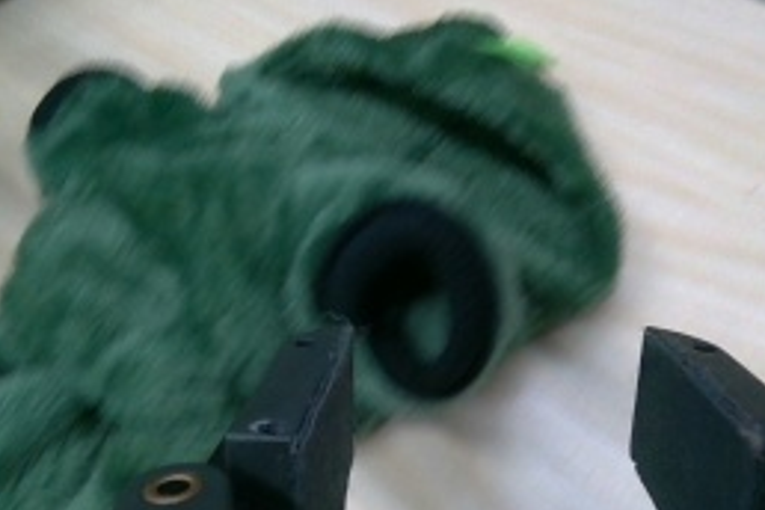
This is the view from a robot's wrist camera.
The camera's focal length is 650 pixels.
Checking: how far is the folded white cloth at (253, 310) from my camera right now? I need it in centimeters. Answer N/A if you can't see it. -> N/A
